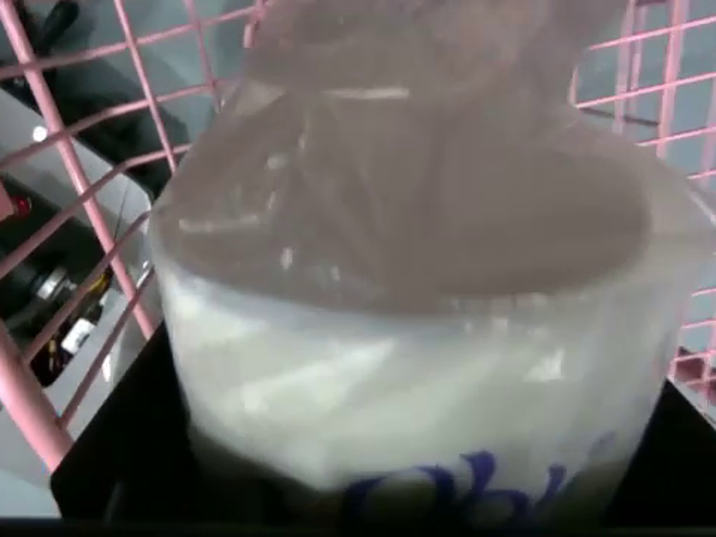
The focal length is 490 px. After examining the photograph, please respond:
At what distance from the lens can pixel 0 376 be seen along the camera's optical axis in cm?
11.7

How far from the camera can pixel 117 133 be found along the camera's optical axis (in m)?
0.694

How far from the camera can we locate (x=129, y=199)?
60.5cm

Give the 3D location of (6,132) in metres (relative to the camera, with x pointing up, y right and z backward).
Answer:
(0.161, -0.414, -0.560)

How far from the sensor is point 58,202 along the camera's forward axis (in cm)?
60.1

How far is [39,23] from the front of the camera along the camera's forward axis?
27.16 inches

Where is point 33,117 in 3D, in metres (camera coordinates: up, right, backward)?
(0.178, -0.380, -0.559)

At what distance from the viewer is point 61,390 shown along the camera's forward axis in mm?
677

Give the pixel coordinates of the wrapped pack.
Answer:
(415, 328)

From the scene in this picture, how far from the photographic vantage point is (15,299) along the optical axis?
66.2 centimetres

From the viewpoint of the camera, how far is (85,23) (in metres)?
0.705
